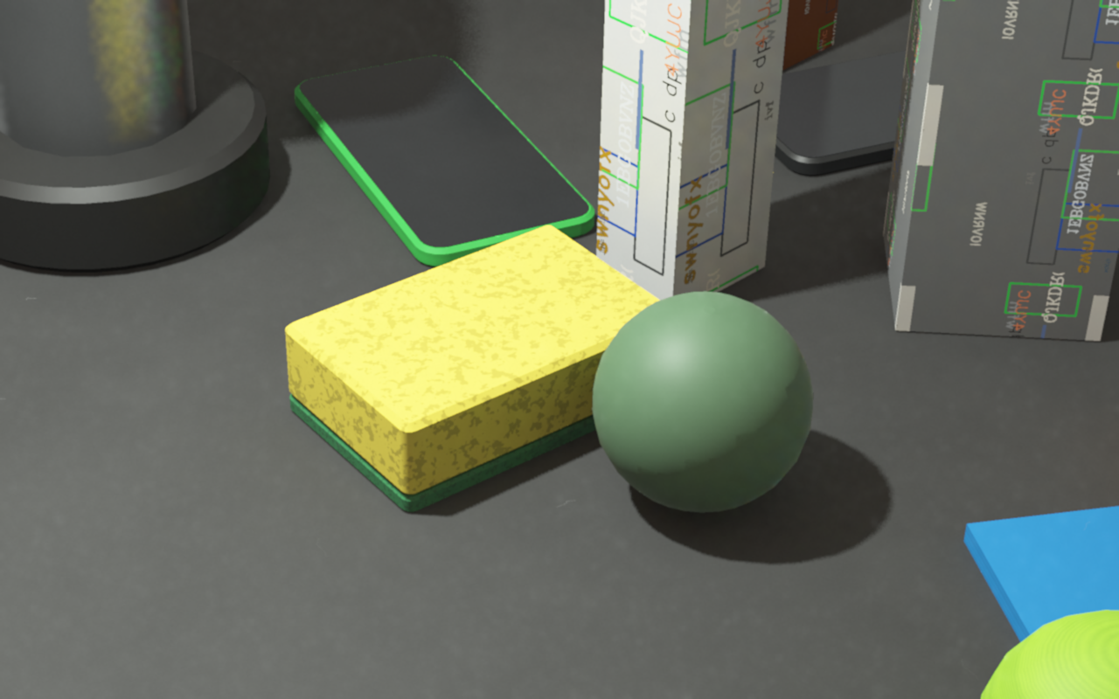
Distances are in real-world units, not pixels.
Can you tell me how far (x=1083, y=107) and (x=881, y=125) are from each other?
0.546 ft

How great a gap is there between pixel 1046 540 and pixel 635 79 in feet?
0.67

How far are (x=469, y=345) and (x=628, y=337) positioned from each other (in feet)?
0.20

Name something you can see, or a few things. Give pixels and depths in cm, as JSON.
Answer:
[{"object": "ball", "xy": [703, 402], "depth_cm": 59.9}, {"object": "sponge", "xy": [462, 364], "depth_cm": 64.6}]

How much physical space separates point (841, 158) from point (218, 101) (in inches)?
9.47

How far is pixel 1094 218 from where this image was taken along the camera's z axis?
69.6 centimetres

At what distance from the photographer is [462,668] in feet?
1.91

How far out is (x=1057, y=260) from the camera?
2.316 ft

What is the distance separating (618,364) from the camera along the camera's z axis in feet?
2.02

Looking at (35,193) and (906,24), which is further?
(906,24)

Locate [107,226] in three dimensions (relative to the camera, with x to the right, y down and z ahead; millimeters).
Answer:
(-159, -43, 734)

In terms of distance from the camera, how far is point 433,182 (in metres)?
0.79

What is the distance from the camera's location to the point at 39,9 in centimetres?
71.4

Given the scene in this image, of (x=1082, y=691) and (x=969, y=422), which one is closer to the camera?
(x=1082, y=691)

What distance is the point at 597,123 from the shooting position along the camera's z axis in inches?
33.38

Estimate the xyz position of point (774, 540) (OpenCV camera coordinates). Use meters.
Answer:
(0.065, 0.058, 0.631)

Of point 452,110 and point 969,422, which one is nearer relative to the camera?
point 969,422

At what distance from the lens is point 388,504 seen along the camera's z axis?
64.2 cm
